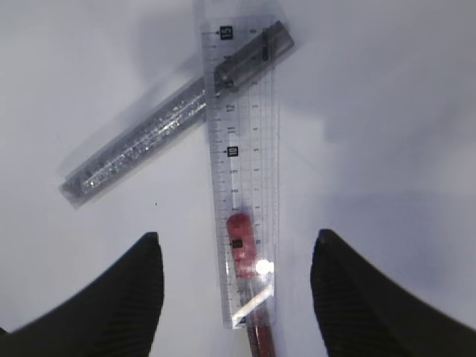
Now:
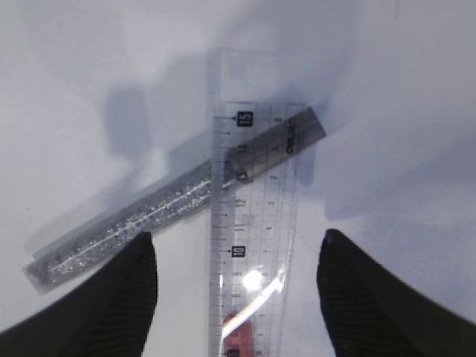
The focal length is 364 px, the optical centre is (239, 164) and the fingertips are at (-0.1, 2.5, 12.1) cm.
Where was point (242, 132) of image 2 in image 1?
[225, 45]
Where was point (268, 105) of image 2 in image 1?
[244, 19]
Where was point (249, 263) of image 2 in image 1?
[242, 161]
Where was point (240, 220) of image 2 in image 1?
[231, 123]
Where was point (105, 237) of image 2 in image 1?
[125, 150]
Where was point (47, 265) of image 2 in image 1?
[80, 179]
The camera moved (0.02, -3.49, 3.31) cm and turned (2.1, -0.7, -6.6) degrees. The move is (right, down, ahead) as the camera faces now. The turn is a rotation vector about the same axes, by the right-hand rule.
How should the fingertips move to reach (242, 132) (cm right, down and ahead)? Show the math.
In image 1: (225, 45)
Lens distortion: small
Without the rotation = (225, 45) rotated by (-2.1, 0.7, 6.6) degrees = (242, 59)
Shift in y = 59 - 132 = -73 px
Pixels from centre = 59 - 164 = -105 px
Depth = (focal length * move down - pixels from centre * move ahead) / shift = (364 * (-3.49) - (-105) * 3.31) / (-73) = (-1270.36 - (-347.55)) / (-73) = -922.81 / (-73) = 12.6 cm
Right of the camera = (x - centre x) * depth / focal length = (242 - 239) * 12.6 / 364 = 0.1 cm
Down from the camera = (y - centre y) * depth / focal length = (132 - 164) * 12.6 / 364 = -1.1 cm
Offset = (right, down, depth) - fingertips = (0.1, -1.1, 12.6) - (-0.1, 2.5, 12.1) = (0.2, -3.6, 0.5) cm
Between the fingers? no
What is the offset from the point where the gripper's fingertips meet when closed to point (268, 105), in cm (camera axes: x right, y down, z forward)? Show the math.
In image 1: (244, 19)
Lens distortion: small
Without the rotation = (244, 19) rotated by (-2.1, 0.7, 6.6) degrees = (264, 36)
Shift in y = 36 - 105 = -69 px
Pixels from centre = 36 - 164 = -128 px
Depth = (focal length * move down - pixels from centre * move ahead) / shift = (364 * (-3.49) - (-128) * 3.31) / (-69) = (-1270.36 - (-423.68)) / (-69) = -846.68 / (-69) = 12.3 cm
Right of the camera = (x - centre x) * depth / focal length = (268 - 239) * 12.3 / 364 = 1.0 cm
Down from the camera = (y - centre y) * depth / focal length = (105 - 164) * 12.3 / 364 = -2.0 cm
Offset = (right, down, depth) - fingertips = (1.0, -2.0, 12.3) - (-0.1, 2.5, 12.1) = (1.1, -4.5, 0.2) cm
Between the fingers? no
